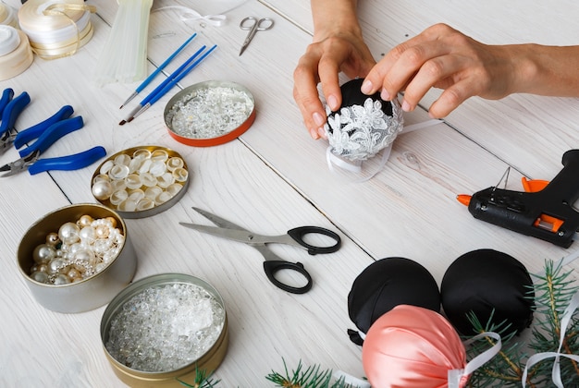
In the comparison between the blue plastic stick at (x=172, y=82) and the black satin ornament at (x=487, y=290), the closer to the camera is the black satin ornament.
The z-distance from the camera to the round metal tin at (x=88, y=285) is 82.4 centimeters.
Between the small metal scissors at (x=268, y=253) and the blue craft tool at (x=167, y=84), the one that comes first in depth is the small metal scissors.
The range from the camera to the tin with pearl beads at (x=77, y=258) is 87.3 centimeters.
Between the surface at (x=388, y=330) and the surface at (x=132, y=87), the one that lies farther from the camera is the surface at (x=132, y=87).
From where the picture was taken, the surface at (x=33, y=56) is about 112.5 centimeters away.
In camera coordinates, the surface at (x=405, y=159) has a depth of 95.3 centimeters.
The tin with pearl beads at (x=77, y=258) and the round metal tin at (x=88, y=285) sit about 5.7 centimeters from each other.
